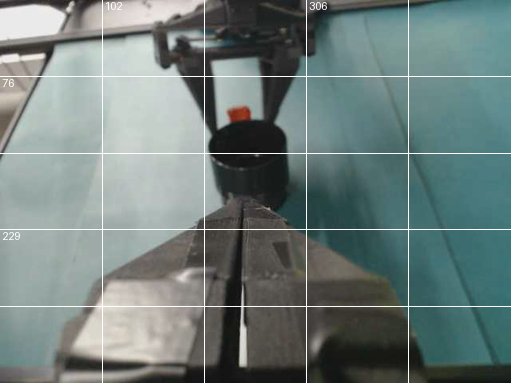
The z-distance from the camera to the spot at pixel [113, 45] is 0.756 m.
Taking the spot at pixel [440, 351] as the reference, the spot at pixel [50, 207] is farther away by 0.148 m.
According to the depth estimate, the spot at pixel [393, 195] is 0.480 m from the camera.
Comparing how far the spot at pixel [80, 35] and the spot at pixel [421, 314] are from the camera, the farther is the spot at pixel [80, 35].
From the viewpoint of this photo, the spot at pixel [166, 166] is 0.541 m away.
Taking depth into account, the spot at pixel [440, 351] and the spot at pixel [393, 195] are 0.167 m apart.
